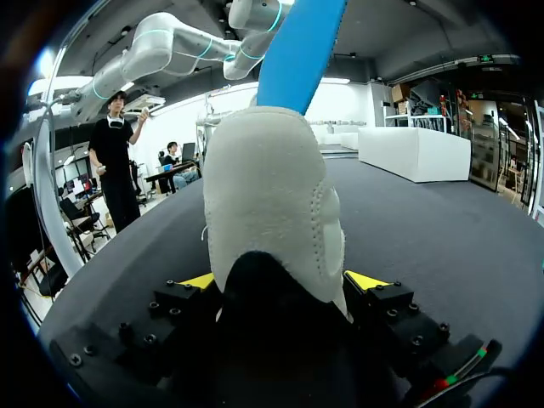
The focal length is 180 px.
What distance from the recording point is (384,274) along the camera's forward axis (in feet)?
0.420

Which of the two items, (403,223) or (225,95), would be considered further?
(225,95)

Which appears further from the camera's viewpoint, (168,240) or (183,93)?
(183,93)

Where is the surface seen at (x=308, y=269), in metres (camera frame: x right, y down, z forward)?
(0.010, 0.026, 0.072)

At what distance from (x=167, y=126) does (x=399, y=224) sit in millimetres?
5941

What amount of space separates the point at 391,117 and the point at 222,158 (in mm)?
5078

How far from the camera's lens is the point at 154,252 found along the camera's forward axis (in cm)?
18.5

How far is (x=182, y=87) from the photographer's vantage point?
11.776 feet

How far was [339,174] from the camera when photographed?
1.583 feet

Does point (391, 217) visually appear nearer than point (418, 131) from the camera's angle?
Yes

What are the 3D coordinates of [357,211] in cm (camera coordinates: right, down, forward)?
(10.9, 0.3, 25.2)

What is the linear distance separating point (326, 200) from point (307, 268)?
30 mm

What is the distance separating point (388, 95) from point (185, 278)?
5.744 meters

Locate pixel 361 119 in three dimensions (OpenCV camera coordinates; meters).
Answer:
(2.102, -2.451, 4.110)

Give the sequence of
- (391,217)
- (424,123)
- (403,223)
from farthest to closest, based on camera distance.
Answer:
(424,123) → (391,217) → (403,223)

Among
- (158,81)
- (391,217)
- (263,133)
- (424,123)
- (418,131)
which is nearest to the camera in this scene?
(263,133)

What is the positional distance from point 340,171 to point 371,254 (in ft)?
1.350

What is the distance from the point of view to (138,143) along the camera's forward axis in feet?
12.571

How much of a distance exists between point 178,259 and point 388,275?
8.40 inches

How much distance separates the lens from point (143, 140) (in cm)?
396.6

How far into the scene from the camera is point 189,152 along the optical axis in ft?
6.539

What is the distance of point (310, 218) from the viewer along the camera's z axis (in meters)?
0.072

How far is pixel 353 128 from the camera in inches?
143.28
